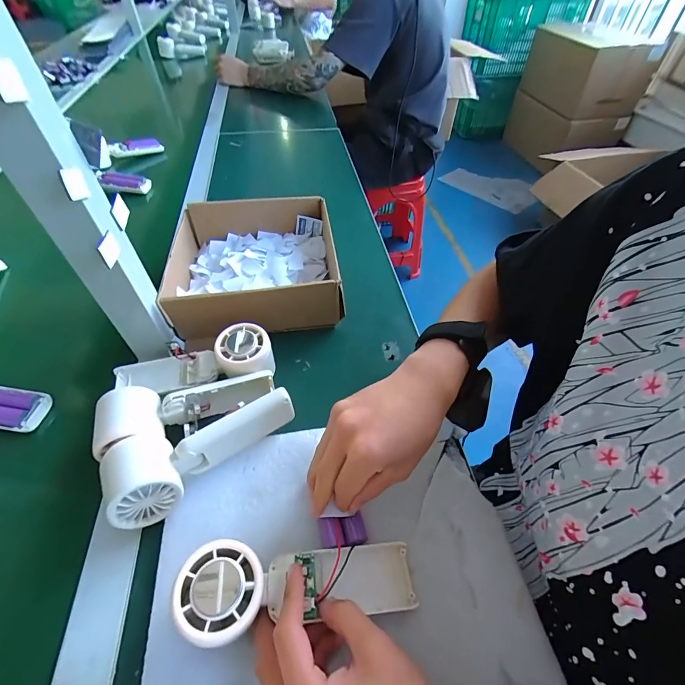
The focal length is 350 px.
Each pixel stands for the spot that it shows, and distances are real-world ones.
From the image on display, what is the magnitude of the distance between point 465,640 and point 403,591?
0.049 metres

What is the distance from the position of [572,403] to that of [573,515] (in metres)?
0.076

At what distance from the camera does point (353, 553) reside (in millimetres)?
273

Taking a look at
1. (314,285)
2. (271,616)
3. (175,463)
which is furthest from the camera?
(314,285)

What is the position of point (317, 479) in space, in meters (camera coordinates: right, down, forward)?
(-0.019, 0.106, 0.275)

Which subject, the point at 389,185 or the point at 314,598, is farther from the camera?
the point at 389,185

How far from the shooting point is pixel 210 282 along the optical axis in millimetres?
460

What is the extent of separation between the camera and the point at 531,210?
6.600 ft

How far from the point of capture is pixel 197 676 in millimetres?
239

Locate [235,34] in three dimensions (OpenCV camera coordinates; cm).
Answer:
(-52.7, -150.9, 173.9)

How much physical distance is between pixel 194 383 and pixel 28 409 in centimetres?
17.2

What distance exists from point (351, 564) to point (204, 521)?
0.127 m

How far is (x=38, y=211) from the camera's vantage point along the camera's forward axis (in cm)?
27.5

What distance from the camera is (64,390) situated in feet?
3.036

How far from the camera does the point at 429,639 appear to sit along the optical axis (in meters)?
0.242

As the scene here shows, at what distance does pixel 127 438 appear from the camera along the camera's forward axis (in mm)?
305

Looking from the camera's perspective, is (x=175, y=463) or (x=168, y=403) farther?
(x=168, y=403)

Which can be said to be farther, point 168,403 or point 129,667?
point 168,403

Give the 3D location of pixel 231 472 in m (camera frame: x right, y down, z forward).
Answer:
(-0.101, 0.118, 0.323)

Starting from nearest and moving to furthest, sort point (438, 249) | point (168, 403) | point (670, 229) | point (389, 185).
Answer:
point (670, 229)
point (168, 403)
point (389, 185)
point (438, 249)

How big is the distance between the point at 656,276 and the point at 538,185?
1951mm

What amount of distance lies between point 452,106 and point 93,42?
1.432 m

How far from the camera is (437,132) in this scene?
4.001 feet
